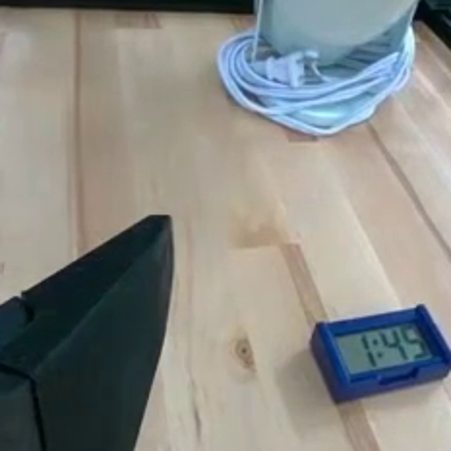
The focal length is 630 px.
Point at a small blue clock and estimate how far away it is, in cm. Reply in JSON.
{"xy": [380, 355], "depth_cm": 30.2}
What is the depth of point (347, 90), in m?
0.463
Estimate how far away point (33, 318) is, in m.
0.069
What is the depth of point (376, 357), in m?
0.301
